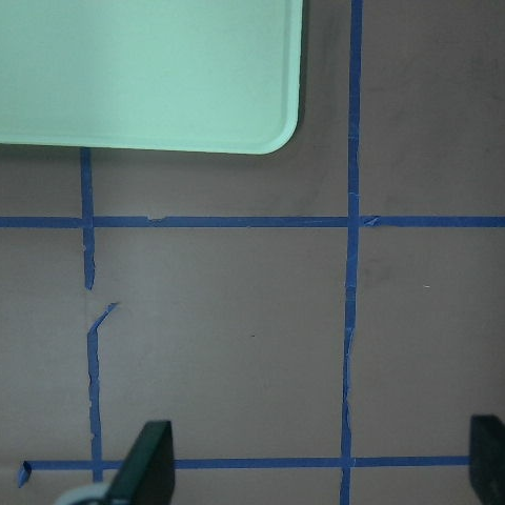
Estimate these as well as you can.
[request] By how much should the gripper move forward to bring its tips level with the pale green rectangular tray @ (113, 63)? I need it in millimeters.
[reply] 288 mm
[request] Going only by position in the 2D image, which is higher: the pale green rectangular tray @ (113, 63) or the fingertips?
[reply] The pale green rectangular tray @ (113, 63)
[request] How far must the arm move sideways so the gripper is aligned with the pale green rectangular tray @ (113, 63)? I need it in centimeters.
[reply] Left: 16.3 cm
